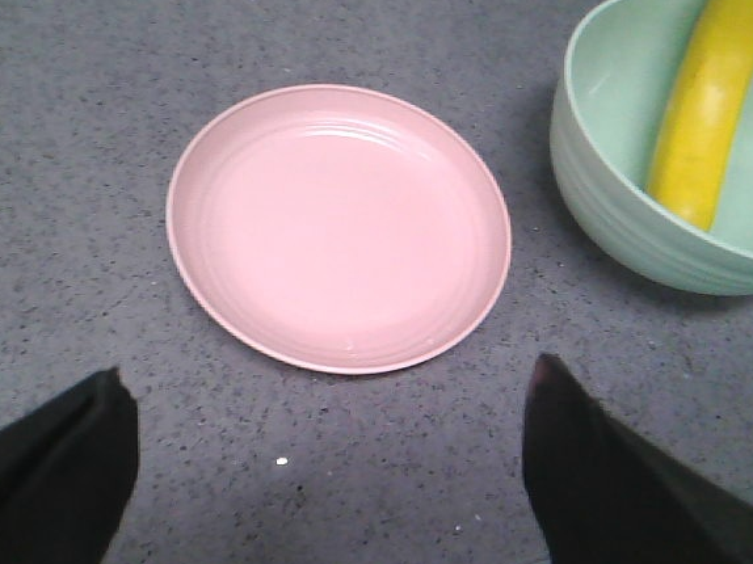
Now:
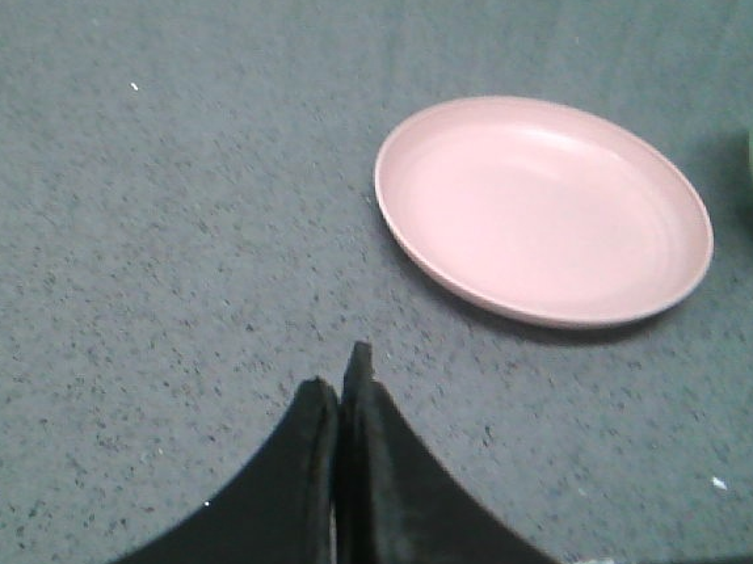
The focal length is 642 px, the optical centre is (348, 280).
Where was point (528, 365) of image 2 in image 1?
[339, 406]
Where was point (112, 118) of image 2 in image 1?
out of view
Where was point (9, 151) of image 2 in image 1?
out of view
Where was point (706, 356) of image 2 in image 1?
[502, 364]
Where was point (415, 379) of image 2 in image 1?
[228, 446]
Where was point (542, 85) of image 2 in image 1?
[355, 40]
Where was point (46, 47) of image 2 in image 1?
out of view
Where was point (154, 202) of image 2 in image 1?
out of view
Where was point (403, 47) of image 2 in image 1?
out of view
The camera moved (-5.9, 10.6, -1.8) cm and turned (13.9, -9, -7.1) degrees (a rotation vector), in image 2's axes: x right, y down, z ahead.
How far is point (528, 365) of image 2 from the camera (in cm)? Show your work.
In image 1: (339, 406)
Lens distortion: small
Without the rotation = (339, 406) rotated by (-13.9, 9, 7.1) degrees = (417, 585)
Shift in y = 585 - 365 = 220 px
Pixels from centre = 585 - 280 = 305 px
Depth = (focal length * move down - pixels from centre * move ahead) / shift = (642 * 10.6 - 305 * (-1.8)) / 220 = (6805.2 - (-549)) / 220 = 7354.2 / 220 = 33.4 cm
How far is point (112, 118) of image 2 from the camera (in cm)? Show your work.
In image 1: out of view, so can't triangulate
Depth by eye: about 46.0 cm
